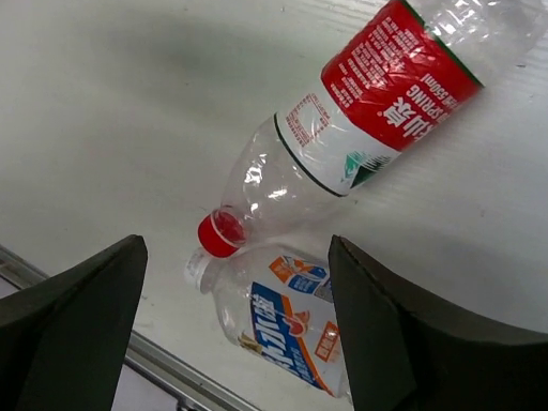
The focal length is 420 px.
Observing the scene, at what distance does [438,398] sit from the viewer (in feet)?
0.216

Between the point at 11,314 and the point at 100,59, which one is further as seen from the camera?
the point at 100,59

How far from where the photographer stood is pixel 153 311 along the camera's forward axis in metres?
0.393

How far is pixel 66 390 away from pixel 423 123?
18.5 cm

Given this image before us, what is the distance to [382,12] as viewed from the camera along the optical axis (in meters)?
0.203

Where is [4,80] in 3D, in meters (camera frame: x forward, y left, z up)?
(0.398, 0.267, 0.124)

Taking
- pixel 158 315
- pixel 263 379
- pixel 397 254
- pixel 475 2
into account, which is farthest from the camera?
pixel 158 315

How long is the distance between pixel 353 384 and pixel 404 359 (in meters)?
0.044

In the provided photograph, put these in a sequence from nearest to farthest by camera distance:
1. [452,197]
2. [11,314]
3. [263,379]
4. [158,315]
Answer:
[11,314] → [452,197] → [263,379] → [158,315]

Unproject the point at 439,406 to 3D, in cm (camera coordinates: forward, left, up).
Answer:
(6.6, -2.5, -3.1)

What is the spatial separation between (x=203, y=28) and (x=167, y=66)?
0.043 metres

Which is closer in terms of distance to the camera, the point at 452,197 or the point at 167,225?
the point at 452,197

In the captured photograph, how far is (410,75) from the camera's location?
19.2cm

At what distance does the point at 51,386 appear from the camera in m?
0.081

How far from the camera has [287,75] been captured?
27.9 cm

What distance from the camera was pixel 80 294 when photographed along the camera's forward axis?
9.3 centimetres

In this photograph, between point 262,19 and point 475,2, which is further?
point 262,19

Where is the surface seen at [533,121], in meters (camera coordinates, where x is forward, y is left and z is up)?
(0.229, -0.140, 0.045)

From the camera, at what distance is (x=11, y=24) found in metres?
0.374

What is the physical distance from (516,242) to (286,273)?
13.6 centimetres

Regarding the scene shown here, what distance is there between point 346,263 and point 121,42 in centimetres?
28.8

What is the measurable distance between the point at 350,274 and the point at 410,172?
0.161 metres

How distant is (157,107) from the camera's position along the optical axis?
0.329 metres
